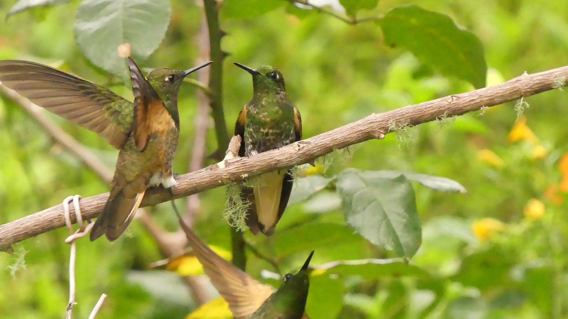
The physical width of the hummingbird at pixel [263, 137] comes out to three centimetres.
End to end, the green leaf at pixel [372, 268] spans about six centimetres.
